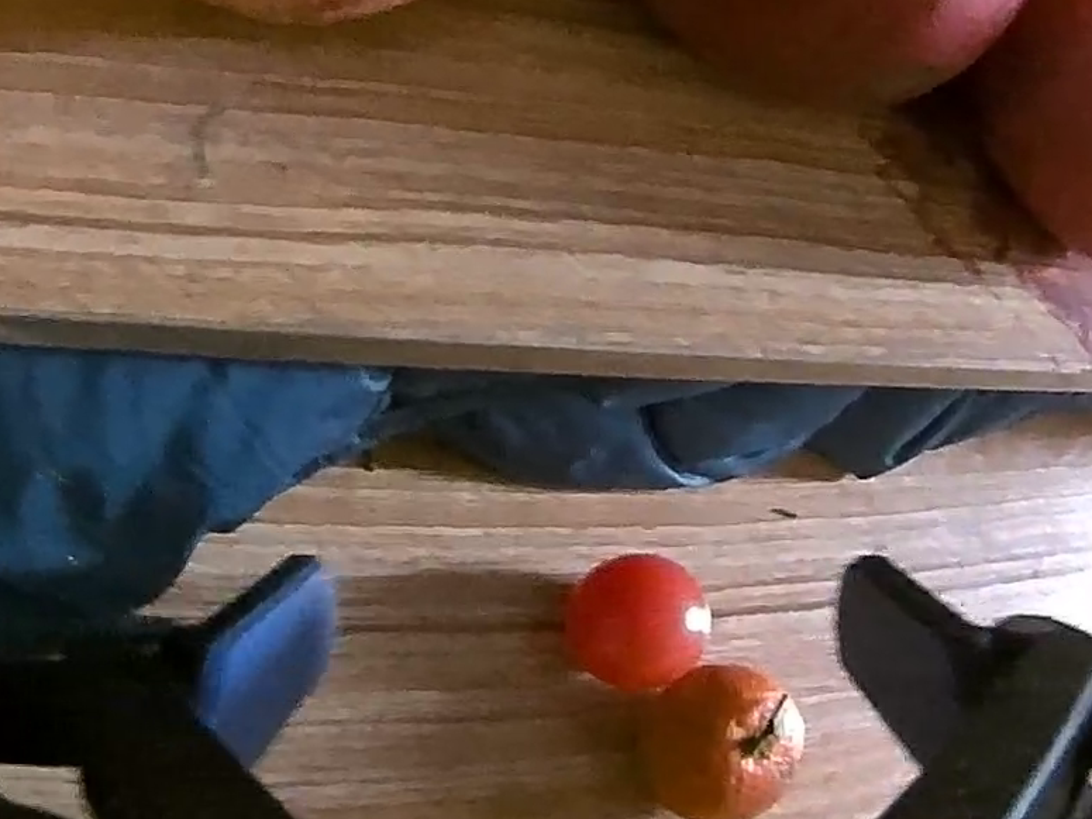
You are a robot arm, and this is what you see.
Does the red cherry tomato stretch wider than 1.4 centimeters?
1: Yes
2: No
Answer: 1: Yes
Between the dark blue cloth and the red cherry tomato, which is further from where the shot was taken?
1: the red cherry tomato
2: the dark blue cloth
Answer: 1: the red cherry tomato
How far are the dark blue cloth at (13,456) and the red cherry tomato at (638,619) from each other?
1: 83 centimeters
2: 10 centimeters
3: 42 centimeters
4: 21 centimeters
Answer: 2: 10 centimeters
